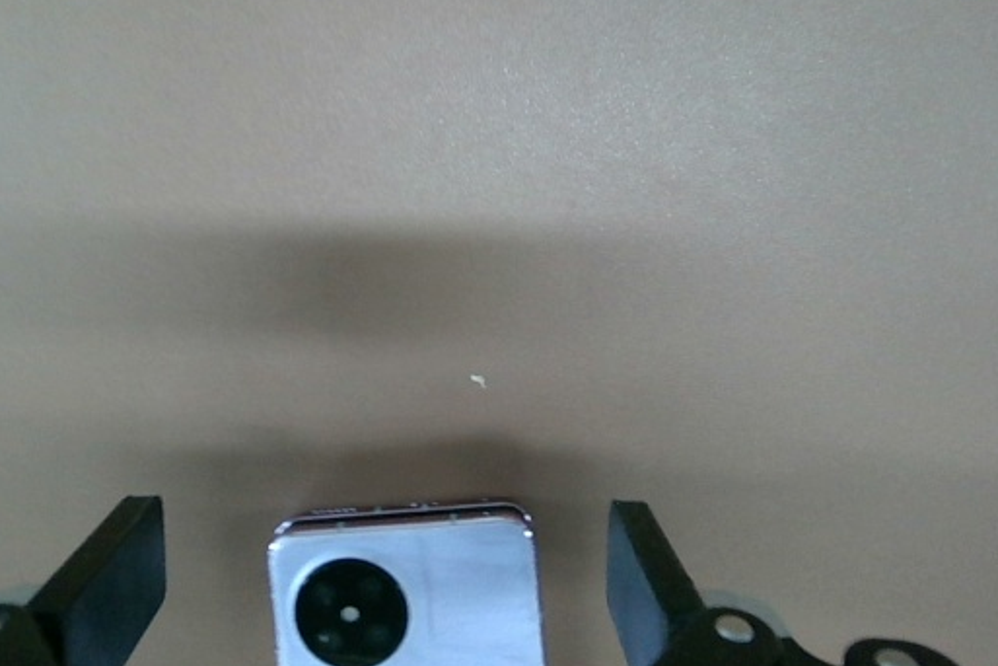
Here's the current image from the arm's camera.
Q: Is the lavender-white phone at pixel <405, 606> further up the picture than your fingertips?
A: no
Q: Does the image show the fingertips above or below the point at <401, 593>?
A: above
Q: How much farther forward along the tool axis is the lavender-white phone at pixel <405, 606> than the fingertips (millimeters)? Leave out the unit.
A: 36
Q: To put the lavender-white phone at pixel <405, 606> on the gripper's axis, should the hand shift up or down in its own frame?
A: down
